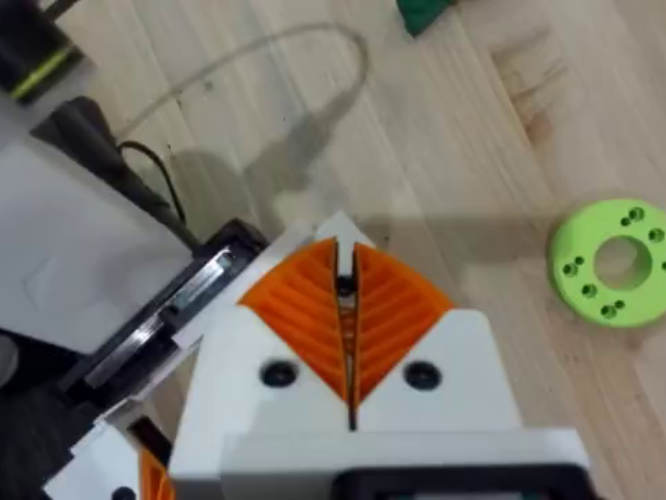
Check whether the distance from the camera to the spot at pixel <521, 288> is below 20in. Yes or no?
yes
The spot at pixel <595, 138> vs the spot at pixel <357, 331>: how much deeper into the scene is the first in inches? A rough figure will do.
9
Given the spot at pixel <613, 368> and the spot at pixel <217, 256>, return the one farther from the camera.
spot at pixel <613, 368>
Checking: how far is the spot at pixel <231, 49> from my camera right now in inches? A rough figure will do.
15
